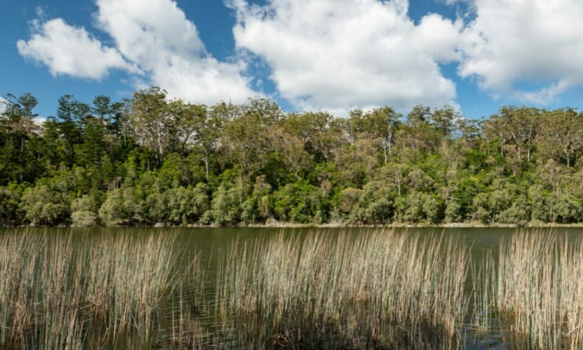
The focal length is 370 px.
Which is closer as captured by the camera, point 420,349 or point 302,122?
point 420,349

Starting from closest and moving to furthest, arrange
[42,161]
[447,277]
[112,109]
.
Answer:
1. [447,277]
2. [42,161]
3. [112,109]

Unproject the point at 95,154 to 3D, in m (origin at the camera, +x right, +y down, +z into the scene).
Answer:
(-33.72, -3.46, 63.72)

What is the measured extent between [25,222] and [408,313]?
55406mm

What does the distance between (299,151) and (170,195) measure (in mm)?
23230

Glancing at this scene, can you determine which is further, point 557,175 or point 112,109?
point 112,109

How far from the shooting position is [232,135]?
63031 mm

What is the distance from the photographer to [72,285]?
8164 mm

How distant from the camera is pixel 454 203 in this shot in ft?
163

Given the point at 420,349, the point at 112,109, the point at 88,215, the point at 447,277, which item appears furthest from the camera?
the point at 112,109

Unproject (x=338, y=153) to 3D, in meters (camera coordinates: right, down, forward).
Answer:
(9.03, -4.19, 70.75)

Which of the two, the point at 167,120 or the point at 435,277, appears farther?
the point at 167,120

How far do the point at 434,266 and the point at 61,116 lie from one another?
79487 millimetres

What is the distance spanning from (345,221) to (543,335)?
149ft

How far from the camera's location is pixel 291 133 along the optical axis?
75.1 m

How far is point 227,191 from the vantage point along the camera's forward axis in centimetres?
5497

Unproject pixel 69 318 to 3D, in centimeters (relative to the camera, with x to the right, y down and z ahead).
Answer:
(-443, 285, 738)

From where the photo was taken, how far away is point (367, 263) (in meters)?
8.98

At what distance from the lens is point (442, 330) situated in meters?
7.22

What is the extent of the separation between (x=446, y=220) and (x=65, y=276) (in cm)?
4932

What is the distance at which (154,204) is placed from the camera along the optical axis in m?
51.3

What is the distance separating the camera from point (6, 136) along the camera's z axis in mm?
63688

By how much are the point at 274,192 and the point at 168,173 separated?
17.8m
